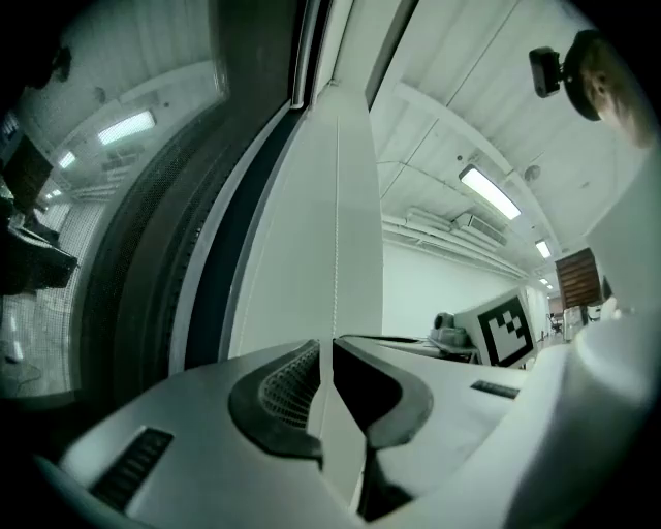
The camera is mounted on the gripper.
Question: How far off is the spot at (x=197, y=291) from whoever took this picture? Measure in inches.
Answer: Approximately 6.0 in.

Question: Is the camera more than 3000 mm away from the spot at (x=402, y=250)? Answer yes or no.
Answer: No.

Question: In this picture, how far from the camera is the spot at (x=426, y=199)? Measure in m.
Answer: Approximately 1.925 m.

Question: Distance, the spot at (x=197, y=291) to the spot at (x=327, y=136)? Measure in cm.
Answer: Approximately 47.7 cm.

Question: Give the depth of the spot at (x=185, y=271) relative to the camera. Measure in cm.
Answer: Approximately 13.0 cm.

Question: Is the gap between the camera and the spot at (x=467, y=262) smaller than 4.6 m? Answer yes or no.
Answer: Yes.

